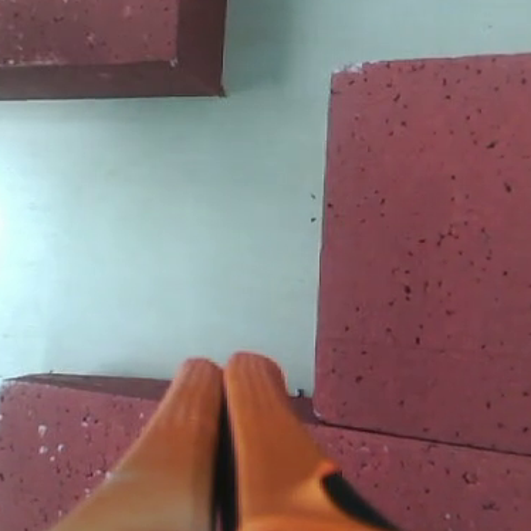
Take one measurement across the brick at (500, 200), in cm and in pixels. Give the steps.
Real size ~ 11.7 cm
Edges: (500, 57), (500, 449)
Apparent size = 449 - 57 = 392 px
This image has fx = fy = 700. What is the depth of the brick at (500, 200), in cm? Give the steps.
Depth = focal length * real size / apparent size = 700 * 11.7 / 392 = 20.9 cm
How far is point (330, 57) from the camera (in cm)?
28.8
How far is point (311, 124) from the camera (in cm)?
28.8
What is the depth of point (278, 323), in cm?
28.5
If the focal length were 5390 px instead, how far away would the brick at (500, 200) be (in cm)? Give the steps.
Depth = focal length * real size / apparent size = 5390 * 11.7 / 392 = 160.9 cm
